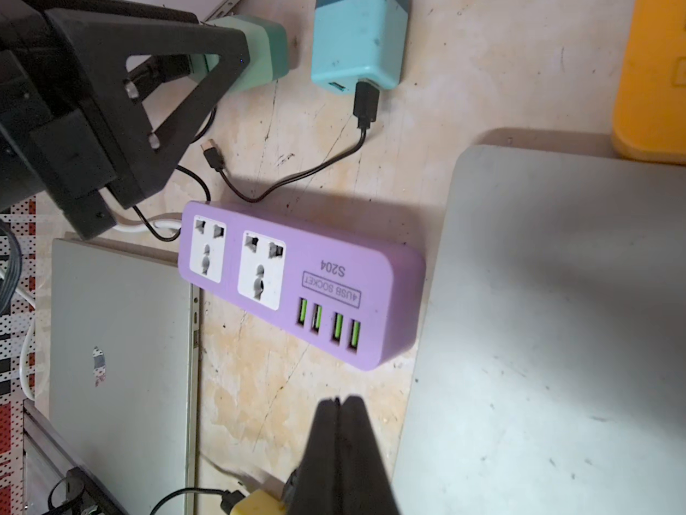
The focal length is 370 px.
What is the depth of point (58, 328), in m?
0.440
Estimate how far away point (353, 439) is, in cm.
8.1
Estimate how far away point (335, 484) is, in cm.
7.1
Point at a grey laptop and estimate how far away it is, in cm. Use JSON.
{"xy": [124, 341], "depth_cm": 33.5}
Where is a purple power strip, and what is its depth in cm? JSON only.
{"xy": [332, 284], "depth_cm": 16.7}
